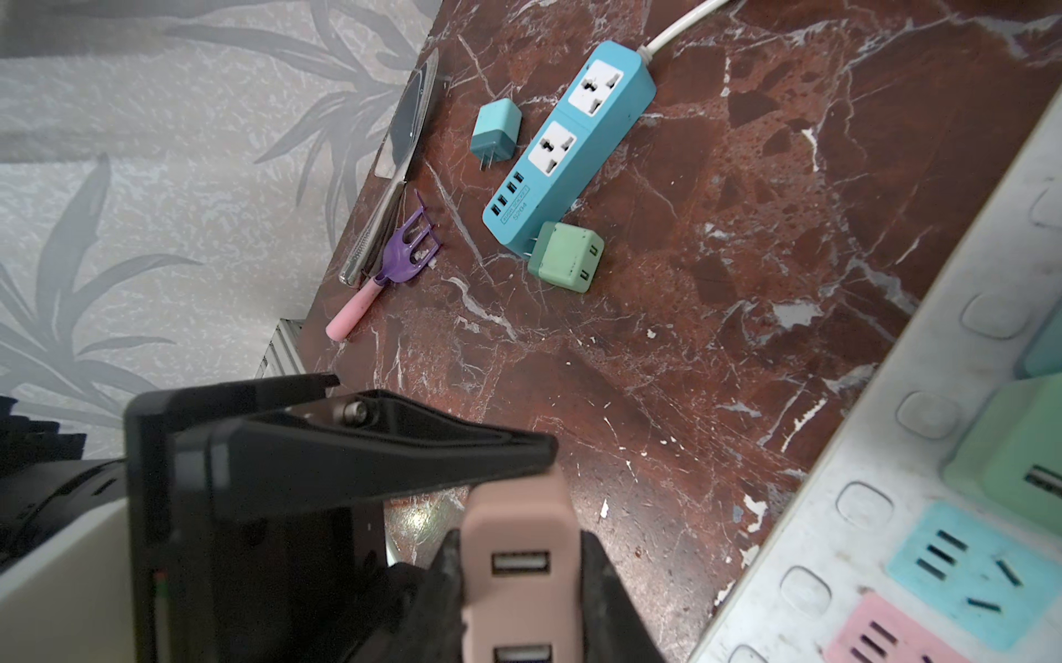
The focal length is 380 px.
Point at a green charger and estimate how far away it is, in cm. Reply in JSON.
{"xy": [566, 256], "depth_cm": 27.4}
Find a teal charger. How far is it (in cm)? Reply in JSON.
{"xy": [495, 134], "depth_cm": 35.0}
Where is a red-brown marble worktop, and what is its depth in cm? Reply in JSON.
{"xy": [718, 288], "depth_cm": 23.2}
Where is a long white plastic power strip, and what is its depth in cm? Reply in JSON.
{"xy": [862, 459], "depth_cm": 15.7}
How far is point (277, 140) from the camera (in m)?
0.539
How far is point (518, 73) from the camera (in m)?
0.386
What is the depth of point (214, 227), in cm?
53.9
